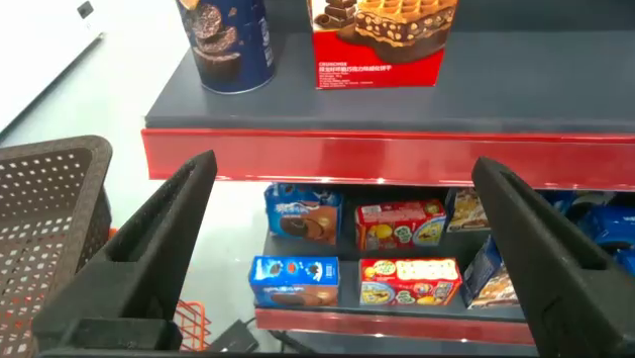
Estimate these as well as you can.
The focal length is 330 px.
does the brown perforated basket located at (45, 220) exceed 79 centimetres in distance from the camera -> no
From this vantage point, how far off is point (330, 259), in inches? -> I'd estimate 18.4 inches.
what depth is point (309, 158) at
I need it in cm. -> 23.6 centimetres from the camera.
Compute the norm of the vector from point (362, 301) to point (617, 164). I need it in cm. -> roughly 35.3 centimetres
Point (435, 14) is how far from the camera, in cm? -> Estimated at 21.1 centimetres.
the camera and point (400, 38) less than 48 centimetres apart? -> yes
